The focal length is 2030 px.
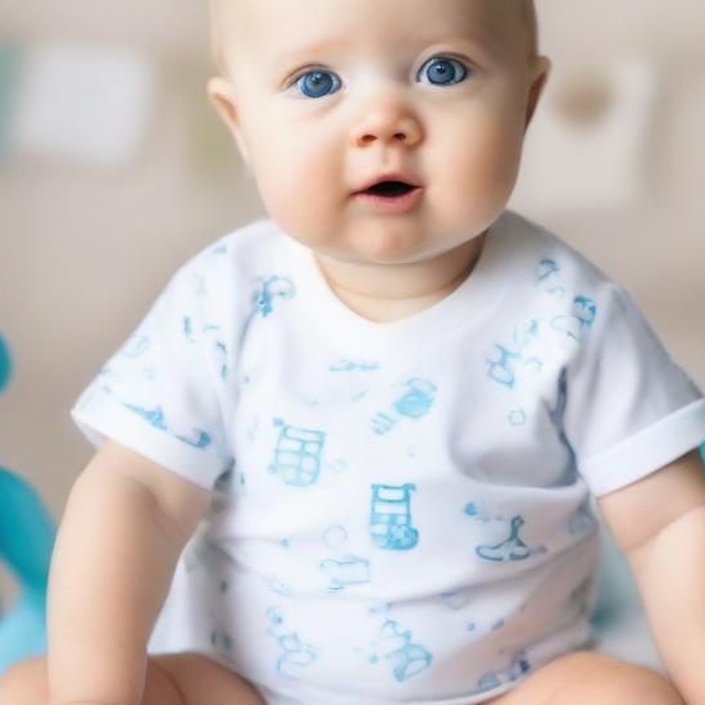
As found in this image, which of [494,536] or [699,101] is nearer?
[494,536]

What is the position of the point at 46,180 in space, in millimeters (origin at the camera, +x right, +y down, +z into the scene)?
(-351, -198, 2326)

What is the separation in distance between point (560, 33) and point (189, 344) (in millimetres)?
1213

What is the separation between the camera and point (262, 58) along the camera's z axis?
3.49ft

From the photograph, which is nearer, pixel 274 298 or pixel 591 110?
pixel 274 298

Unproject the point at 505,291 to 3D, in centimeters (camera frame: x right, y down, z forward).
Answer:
(9, -3, 114)

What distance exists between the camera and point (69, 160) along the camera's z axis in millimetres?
2313

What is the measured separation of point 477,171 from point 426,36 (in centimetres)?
7

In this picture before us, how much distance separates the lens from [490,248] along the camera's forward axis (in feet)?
3.81

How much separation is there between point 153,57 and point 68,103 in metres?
0.11

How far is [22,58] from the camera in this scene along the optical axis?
7.53 feet

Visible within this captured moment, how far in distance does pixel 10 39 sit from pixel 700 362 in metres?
0.86

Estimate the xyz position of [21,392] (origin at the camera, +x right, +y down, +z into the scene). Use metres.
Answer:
(-0.38, 0.05, 2.33)

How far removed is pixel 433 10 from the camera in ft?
3.41

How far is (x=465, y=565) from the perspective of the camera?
1.10 m

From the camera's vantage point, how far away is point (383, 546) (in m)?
1.10

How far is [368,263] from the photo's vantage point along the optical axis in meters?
1.12

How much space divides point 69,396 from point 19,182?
253 millimetres

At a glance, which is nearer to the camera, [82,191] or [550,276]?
[550,276]

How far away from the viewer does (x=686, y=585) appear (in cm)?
110

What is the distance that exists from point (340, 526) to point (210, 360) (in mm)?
123
